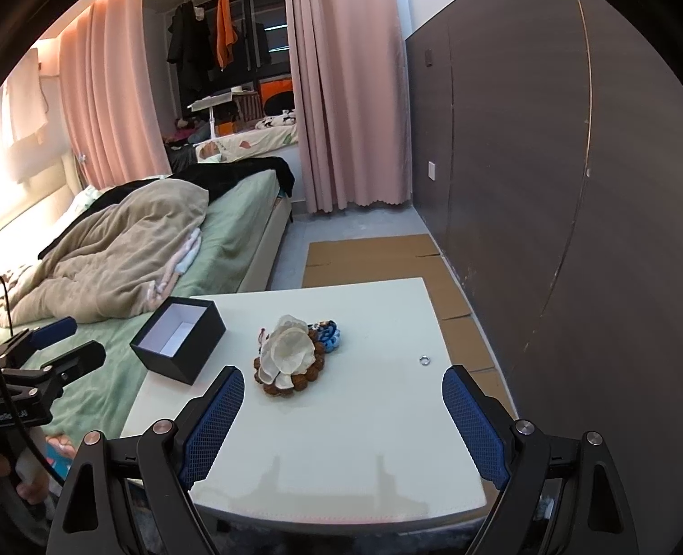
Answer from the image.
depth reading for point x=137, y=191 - 706 millimetres
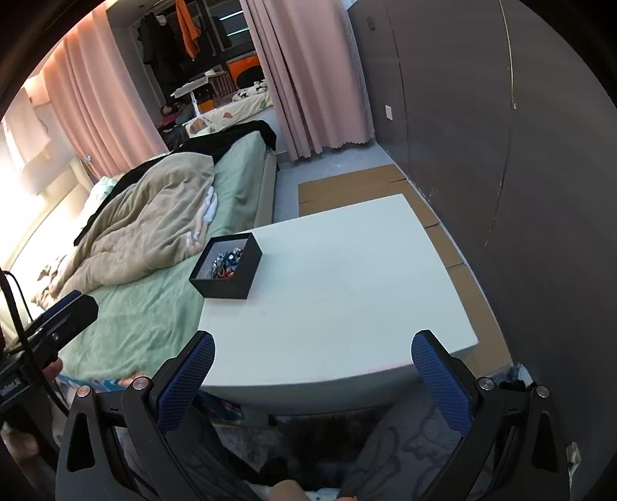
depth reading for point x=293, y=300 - 388 millimetres
